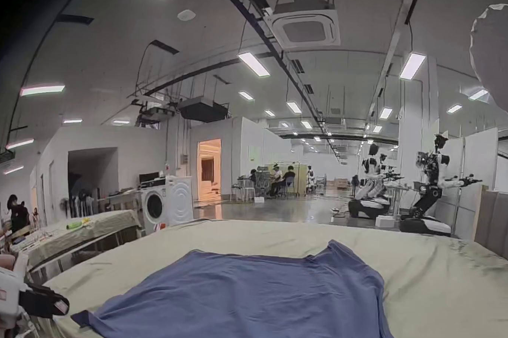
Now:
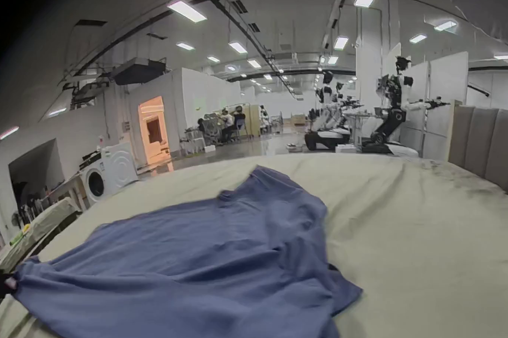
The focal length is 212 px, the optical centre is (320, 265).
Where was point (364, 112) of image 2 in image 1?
[404, 185]
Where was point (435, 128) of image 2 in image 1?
[467, 203]
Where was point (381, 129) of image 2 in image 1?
[419, 204]
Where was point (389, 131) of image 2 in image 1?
[425, 207]
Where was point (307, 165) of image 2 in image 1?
[362, 241]
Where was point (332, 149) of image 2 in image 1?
[374, 219]
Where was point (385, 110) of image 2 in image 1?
[423, 186]
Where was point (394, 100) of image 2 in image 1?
[432, 177]
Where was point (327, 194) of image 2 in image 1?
[380, 269]
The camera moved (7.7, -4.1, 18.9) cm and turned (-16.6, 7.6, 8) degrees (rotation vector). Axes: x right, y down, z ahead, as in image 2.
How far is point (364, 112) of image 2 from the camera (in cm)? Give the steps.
Match in image 1: (404, 185)
Lens distortion: too large to triangulate
Depth by eye ≈ 305.8 cm
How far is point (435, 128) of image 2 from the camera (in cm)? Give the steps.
Match in image 1: (467, 203)
Lens distortion: too large to triangulate
Depth by eye ≈ 238.8 cm
